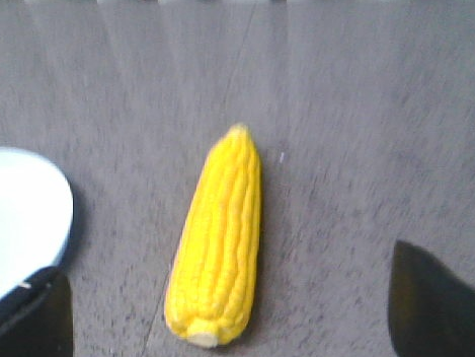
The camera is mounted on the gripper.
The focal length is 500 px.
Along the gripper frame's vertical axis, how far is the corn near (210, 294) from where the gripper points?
The gripper's vertical error to the corn near (210, 294), expressed in its own frame, is 92 millimeters down.
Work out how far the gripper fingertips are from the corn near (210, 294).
The fingertips are 161 millimeters from the corn near (210, 294).
